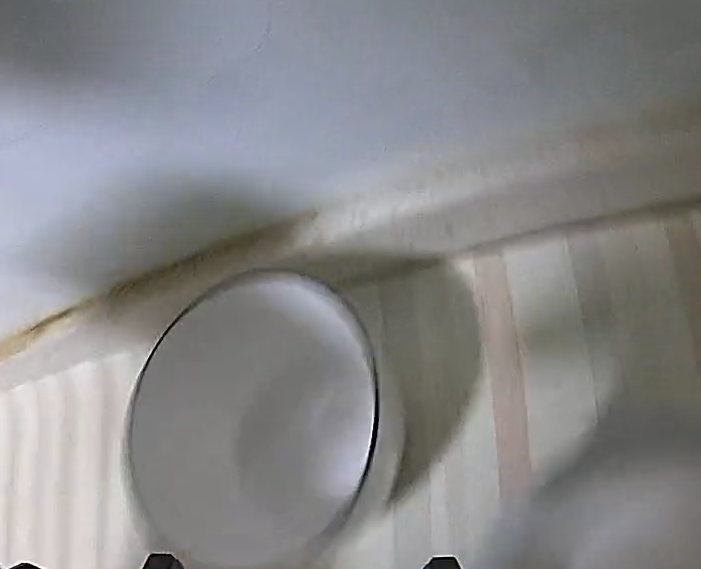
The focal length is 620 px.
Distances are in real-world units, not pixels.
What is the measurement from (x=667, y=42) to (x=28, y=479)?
1.302ft

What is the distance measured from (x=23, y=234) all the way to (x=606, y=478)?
241mm

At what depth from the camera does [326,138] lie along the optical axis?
20.0 cm

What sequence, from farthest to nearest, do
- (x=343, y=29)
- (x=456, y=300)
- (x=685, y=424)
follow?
1. (x=456, y=300)
2. (x=685, y=424)
3. (x=343, y=29)

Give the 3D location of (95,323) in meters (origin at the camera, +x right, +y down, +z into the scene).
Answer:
(-0.127, 0.016, 0.293)

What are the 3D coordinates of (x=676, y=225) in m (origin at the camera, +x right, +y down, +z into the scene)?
(0.127, -0.028, 0.220)

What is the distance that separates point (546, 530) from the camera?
0.20m

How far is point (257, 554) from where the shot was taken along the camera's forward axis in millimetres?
207

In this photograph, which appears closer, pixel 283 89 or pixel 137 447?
pixel 283 89

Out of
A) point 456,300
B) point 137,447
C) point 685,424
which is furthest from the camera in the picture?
point 456,300

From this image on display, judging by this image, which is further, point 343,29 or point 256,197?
point 256,197

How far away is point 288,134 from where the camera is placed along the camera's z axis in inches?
7.75

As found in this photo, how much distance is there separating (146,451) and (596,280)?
0.19 m

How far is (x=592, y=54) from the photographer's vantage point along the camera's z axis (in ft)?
0.55

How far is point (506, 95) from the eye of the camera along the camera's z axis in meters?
0.18

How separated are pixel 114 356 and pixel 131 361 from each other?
11 millimetres

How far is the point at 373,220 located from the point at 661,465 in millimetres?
139

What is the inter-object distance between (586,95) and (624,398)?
10.6cm

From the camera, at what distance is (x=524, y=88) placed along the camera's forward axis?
18.1 centimetres

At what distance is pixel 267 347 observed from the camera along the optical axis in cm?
24.0

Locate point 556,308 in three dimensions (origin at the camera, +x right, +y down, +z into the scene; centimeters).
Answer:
(8.0, 0.7, 23.2)

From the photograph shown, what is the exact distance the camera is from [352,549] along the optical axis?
0.23 m

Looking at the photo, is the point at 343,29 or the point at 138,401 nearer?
the point at 343,29
